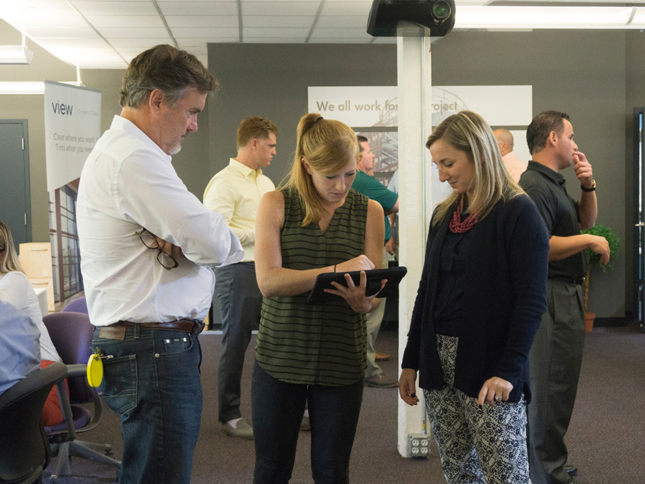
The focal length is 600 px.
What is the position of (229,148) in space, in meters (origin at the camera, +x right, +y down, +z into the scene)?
(-1.00, -1.01, 6.49)

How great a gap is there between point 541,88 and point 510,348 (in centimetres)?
556

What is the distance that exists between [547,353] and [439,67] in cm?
459

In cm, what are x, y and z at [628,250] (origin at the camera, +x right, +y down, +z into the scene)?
(341, 10, 672)

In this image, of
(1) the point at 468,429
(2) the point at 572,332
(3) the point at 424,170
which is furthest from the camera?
(3) the point at 424,170

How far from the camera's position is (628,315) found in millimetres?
6759

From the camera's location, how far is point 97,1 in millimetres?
5141

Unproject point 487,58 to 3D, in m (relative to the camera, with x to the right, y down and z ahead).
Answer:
(1.77, -1.96, 6.46)

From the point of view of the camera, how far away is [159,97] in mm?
1505

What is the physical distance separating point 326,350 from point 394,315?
16.6ft

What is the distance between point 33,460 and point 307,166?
140 centimetres

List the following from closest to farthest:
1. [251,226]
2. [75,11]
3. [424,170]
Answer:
[424,170]
[251,226]
[75,11]

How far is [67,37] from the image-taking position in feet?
20.7

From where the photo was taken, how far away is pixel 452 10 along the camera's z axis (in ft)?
9.14

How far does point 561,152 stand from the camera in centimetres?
260

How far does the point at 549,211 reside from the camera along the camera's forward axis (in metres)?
2.47

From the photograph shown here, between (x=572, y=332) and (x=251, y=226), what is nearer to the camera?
(x=572, y=332)

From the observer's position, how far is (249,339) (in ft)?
11.2

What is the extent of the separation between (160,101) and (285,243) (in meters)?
0.51

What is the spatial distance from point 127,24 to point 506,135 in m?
3.77

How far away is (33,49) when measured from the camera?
7.47m

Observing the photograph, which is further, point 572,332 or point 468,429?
point 572,332

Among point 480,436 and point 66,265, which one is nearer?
point 480,436
